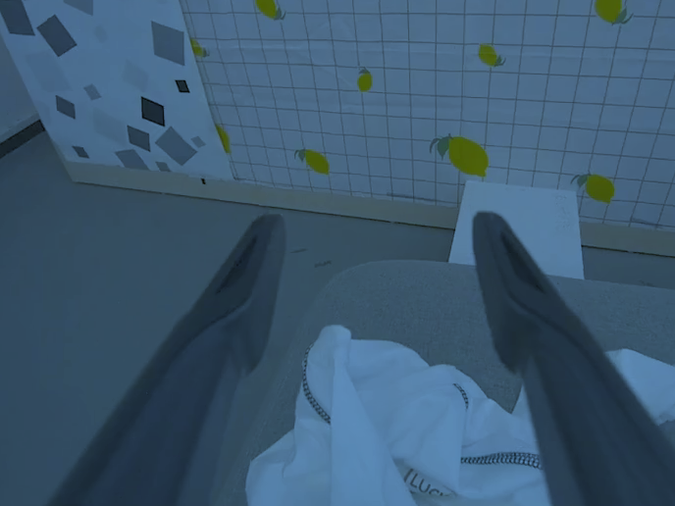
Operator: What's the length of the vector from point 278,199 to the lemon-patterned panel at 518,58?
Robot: 25.9 in
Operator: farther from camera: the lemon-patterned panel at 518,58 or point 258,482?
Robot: The lemon-patterned panel at 518,58
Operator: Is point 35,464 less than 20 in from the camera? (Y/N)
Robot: N
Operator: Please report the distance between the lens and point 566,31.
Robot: 28.7 in
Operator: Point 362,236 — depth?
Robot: 44.3 in
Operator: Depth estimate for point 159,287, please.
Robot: 43.1 in
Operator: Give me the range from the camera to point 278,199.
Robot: 47.5 in
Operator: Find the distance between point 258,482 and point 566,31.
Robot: 30.6 in
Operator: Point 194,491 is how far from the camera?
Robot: 2.7 in
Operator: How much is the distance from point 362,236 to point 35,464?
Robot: 29.1 in
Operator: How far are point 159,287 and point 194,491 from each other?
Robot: 43.1 in
